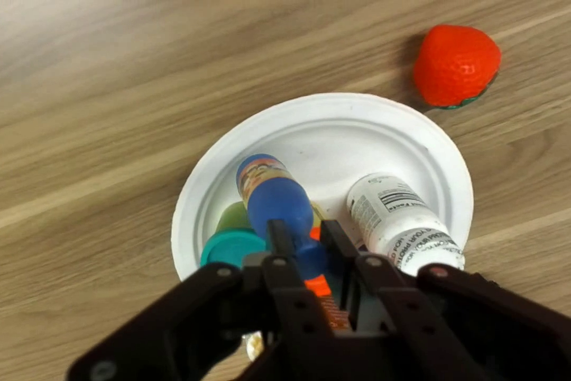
Always grabbing the leftmost remaining item in view, which of the white bottle at (405, 233) or the teal lid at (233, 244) gets picked second? Answer: The white bottle.
If the arm must approach the teal lid from the side without crossing over the white bottle at (405, 233) in the image, should it come from the right or left? Answer: Left.
If this photo were cropped to just its right half, would most of the strawberry at (457, 65) survive the crop? Answer: Yes.
